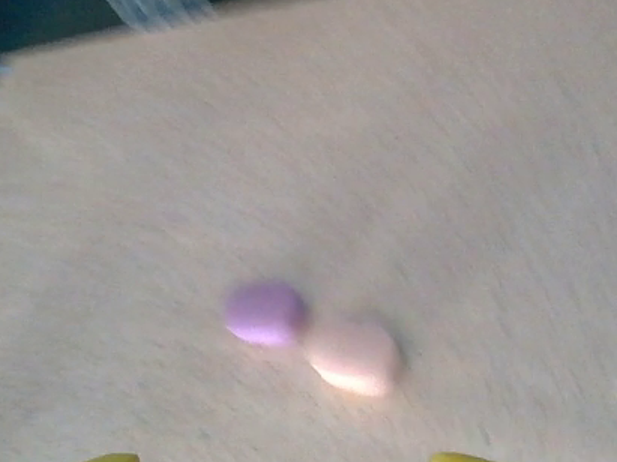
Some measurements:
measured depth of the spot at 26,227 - 61 cm
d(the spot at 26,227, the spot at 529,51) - 51 cm
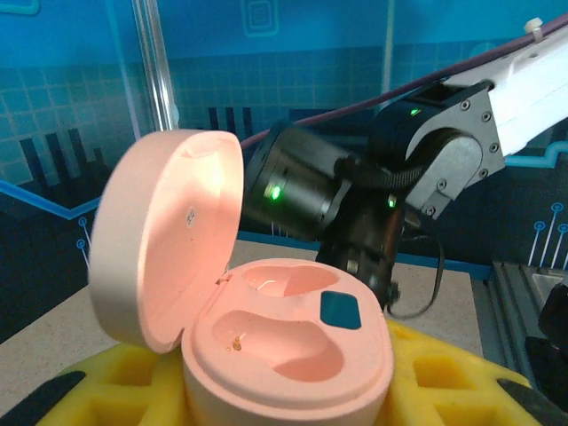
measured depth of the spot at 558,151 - 57 cm
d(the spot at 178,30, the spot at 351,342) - 82 cm
